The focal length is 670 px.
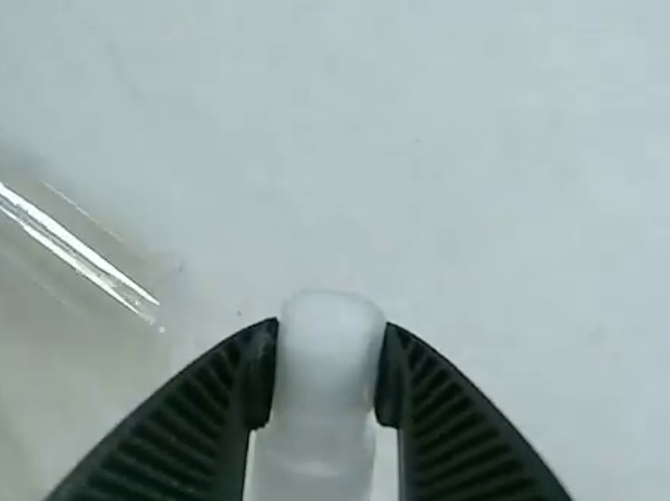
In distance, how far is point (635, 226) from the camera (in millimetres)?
254

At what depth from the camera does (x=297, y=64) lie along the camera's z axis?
9.84 inches

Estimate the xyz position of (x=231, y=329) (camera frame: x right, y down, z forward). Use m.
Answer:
(-0.040, 0.031, 0.261)

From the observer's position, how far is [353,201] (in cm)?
25.5

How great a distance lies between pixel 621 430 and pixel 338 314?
181 mm

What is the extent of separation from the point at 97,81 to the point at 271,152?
68 millimetres

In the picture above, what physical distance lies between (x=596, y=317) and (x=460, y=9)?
0.416 ft

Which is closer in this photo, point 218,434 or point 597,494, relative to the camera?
point 218,434

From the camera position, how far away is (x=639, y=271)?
25.6 centimetres

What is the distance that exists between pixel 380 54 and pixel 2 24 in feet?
0.45

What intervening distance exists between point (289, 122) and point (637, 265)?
0.14 meters

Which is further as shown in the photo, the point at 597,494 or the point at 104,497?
the point at 597,494

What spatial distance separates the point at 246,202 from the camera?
0.26 m

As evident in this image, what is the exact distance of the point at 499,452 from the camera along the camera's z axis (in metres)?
0.10

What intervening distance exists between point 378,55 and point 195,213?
9.0 centimetres

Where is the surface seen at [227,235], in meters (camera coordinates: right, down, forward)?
(-0.041, -0.006, 0.257)

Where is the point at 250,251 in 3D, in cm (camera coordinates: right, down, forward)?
(-3.2, 0.1, 25.7)

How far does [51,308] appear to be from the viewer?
0.26 metres

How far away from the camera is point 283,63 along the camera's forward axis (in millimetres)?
250

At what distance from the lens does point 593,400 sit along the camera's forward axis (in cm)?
26.1
